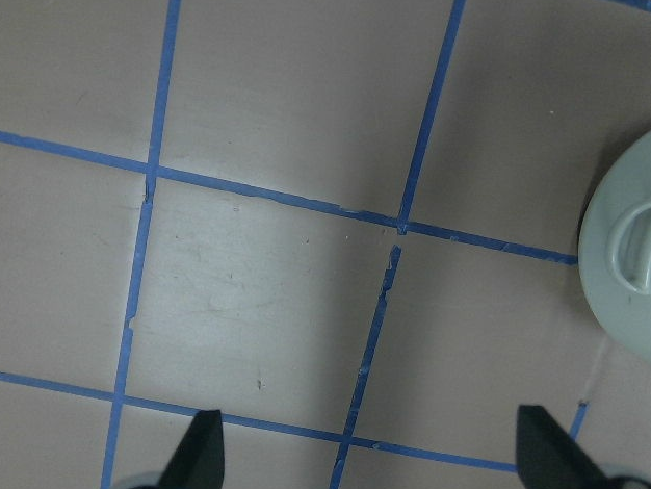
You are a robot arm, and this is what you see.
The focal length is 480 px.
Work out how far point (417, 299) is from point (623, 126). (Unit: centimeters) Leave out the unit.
24.9
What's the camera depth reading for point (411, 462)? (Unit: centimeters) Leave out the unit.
51.6
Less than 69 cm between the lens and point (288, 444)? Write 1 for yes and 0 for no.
1
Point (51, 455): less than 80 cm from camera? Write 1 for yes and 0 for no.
1
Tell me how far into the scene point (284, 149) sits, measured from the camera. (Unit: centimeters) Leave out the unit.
44.3
